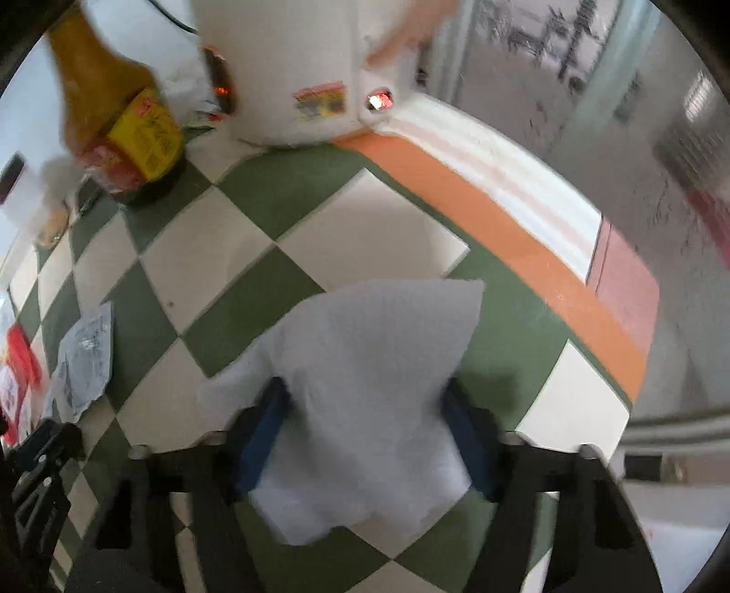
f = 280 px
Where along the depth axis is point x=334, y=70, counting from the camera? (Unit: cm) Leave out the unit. 10.5
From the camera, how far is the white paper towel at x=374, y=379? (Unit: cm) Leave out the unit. 10.6
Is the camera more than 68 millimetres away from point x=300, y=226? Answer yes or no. Yes.
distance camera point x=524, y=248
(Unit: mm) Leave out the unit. 145
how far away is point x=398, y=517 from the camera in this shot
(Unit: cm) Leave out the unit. 9.5
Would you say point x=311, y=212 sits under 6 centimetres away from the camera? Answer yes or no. No.
